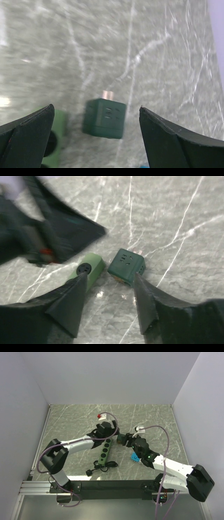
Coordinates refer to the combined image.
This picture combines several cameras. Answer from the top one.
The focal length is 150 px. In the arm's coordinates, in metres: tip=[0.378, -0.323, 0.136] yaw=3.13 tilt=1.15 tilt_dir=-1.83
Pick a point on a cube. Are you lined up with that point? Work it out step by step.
Cube: at (104, 118)
Going straight down, the gripper lands at: (64, 114)
Offset right in the image: about 0.045 m
Offset up in the image: about -0.006 m
Image right, in the arm's axes = (cos(yaw), sin(yaw)) = (cos(3.13), sin(3.13)) = (-1.000, 0.012)
Image up, in the arm's axes = (-sin(yaw), cos(yaw)) = (-0.012, -1.000)
Move = offset right * image right + offset up * image up = 0.045 * (-1.000, 0.012) + (-0.006) * (-0.012, -1.000) = (-0.045, 0.007) m
Target = tip + move = (0.378, -0.323) + (-0.045, 0.007) = (0.333, -0.316) m
Length of the move = sqrt((-0.045)^2 + 0.007^2) = 0.046 m
Lined up (within 0.02 m)? 0.046 >= 0.02, so no
